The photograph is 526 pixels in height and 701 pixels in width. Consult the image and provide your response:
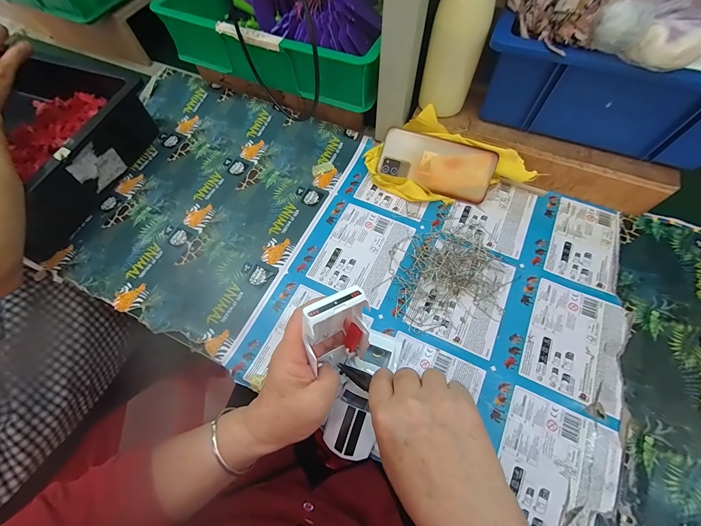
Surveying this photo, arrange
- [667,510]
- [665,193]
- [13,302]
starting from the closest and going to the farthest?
[667,510]
[665,193]
[13,302]

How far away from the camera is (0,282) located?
30.3 centimetres

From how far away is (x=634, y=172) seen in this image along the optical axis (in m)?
0.382

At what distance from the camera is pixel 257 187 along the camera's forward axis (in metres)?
0.475

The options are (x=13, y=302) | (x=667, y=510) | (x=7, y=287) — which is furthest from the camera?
(x=13, y=302)

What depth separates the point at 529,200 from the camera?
1.447 ft

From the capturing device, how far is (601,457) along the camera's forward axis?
0.301 meters

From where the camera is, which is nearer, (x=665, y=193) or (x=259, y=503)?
(x=259, y=503)

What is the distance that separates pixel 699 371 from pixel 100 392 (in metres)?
0.883

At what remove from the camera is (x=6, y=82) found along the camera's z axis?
40.0 centimetres

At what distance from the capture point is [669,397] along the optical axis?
1.060ft

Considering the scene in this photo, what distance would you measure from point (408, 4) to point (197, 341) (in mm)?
454

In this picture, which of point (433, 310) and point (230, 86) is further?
point (230, 86)

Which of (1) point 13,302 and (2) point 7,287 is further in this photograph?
(1) point 13,302

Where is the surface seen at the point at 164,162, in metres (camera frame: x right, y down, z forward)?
(-0.313, -0.170, 0.500)

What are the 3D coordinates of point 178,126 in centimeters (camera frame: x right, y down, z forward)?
(-30.9, -24.6, 53.2)

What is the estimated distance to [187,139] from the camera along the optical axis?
1.707ft

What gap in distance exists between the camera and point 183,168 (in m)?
0.497

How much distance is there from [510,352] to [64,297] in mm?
693

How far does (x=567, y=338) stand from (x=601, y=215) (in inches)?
7.93

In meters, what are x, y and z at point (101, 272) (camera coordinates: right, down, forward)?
(-0.350, 0.013, 0.417)

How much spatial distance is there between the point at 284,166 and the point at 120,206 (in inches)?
10.40

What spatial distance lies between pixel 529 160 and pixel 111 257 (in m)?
0.618
